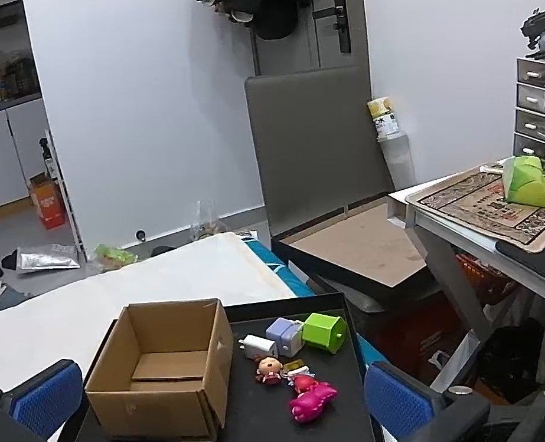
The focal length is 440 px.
Using depth, how far is the surface at (494, 197) from the magenta dinosaur at pixel (312, 401) (centimeters)? Roughly is fine. 38 centimeters
Find an empty cardboard box and give the pixel. (164, 376)
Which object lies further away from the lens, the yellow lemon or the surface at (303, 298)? Not visible
checking depth order, the green block or the surface at (225, 210) nearer the camera? The green block
